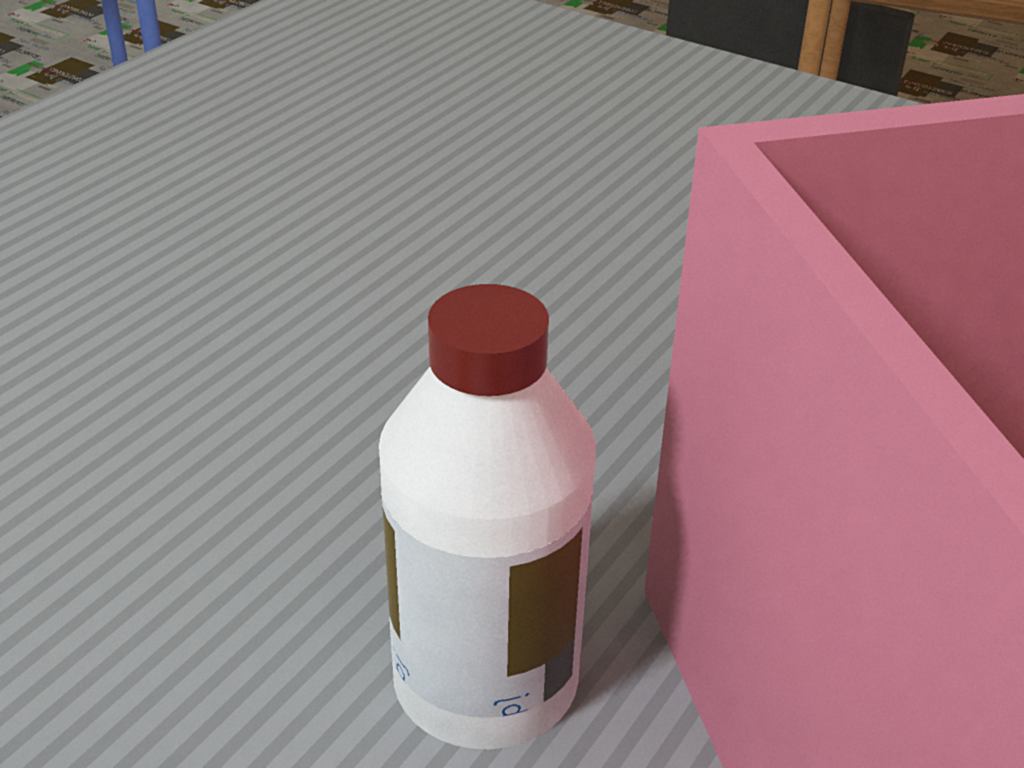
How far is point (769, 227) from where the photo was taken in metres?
0.288

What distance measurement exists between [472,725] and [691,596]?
0.075 meters

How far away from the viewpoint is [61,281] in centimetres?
56.6

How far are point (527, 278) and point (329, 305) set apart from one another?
0.090 meters

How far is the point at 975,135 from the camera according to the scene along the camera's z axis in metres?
0.331

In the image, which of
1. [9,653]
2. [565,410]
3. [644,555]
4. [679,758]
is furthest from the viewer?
[644,555]

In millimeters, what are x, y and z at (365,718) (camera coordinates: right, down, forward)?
(-44, 101, 384)

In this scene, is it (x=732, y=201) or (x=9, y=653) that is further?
(x=9, y=653)

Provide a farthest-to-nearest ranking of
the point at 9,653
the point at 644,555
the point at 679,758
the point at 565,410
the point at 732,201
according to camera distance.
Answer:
1. the point at 644,555
2. the point at 9,653
3. the point at 679,758
4. the point at 565,410
5. the point at 732,201

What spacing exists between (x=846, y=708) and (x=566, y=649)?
0.101 m

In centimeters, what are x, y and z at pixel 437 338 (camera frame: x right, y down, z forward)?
(-1.8, -1.1, 30.9)

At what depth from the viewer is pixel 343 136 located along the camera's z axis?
2.229 feet

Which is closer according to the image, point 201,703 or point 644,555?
point 201,703

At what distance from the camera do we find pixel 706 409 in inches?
13.55

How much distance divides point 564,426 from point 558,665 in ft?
0.263

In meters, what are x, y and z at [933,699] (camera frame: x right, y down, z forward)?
(0.081, 0.061, 0.245)

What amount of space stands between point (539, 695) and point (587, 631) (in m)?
0.049

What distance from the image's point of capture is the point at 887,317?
0.842 feet

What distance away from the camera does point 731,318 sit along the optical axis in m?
0.318

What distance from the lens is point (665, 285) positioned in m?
0.572

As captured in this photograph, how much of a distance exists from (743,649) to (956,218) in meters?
0.130

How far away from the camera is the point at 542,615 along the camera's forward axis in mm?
346
